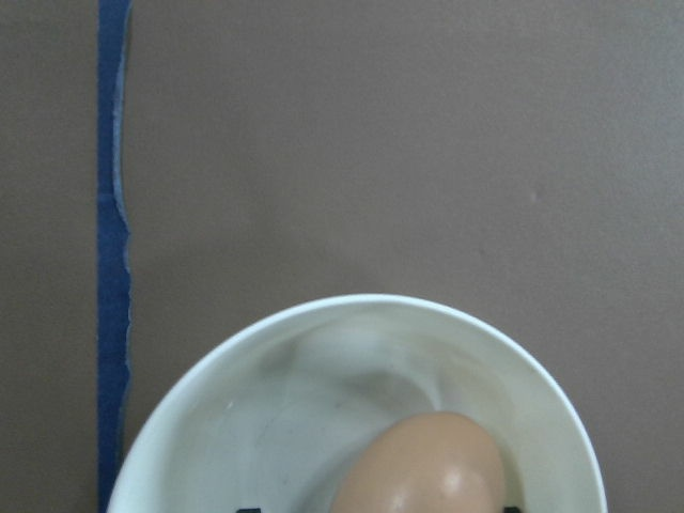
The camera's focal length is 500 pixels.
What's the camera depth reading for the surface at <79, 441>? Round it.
Approx. 0.16 m.

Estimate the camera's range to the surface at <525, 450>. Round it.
Approx. 0.16 m.

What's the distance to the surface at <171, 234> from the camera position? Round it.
Approx. 0.16 m.

